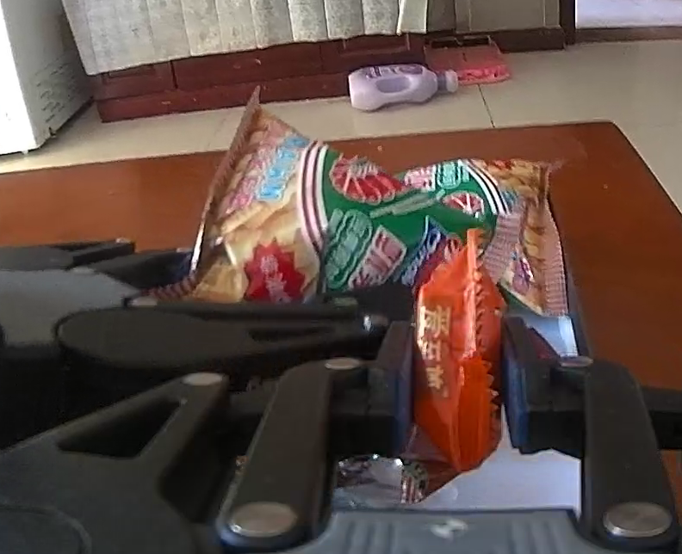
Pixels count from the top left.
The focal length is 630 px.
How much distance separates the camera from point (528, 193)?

326 millimetres

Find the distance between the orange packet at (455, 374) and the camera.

114 millimetres

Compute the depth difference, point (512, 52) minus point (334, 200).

1983 millimetres

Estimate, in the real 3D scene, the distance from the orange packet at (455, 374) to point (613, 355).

227 millimetres

